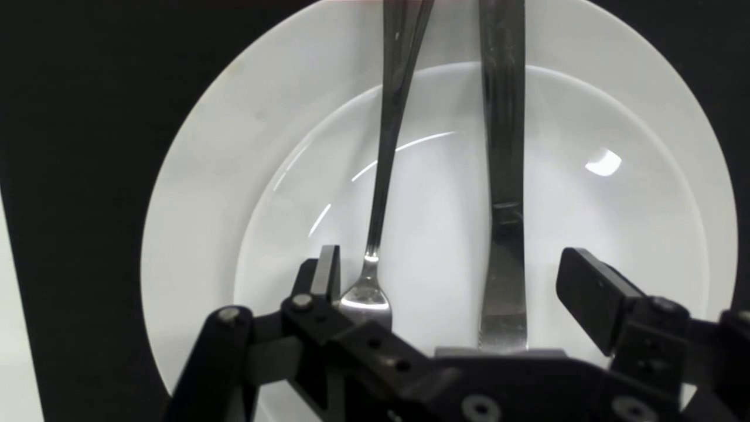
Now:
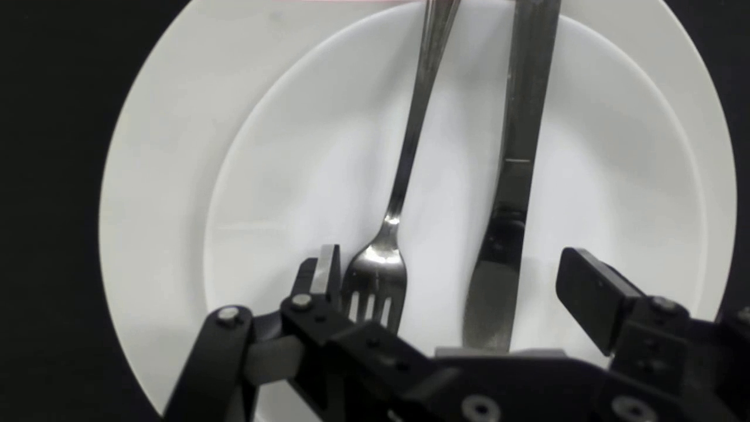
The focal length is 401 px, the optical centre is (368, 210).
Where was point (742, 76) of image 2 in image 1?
[730, 75]
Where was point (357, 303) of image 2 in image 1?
hidden
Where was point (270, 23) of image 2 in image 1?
[254, 125]
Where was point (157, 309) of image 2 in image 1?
hidden
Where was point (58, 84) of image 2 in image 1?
[84, 201]
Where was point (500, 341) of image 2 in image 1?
hidden
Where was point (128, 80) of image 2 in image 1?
[142, 187]
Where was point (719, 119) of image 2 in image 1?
[705, 132]
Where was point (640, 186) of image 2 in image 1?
[633, 206]
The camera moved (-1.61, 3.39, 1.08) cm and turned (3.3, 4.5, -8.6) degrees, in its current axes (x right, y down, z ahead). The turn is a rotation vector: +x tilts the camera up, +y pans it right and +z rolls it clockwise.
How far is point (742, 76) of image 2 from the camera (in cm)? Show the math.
Same point in image 1: (730, 75)
Lens distortion: small
With the camera's turn undone = (730, 75) rotated by (-3.3, -4.5, 8.6) degrees = (685, 157)
Disparity in y = 157 - 76 = 81 px
Pixels from centre = 157 - 210 = -53 px
Depth = (focal length * move down - pixels from centre * move ahead) / disparity = (401 * 3.39 - (-53) * 1.08) / 81 = (1359.39 - (-57.24)) / 81 = 1416.63 / 81 = 17.5 cm
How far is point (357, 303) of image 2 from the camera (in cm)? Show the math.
Same point in image 1: hidden, so can't triangulate
Estimated depth ≈ 16.8 cm
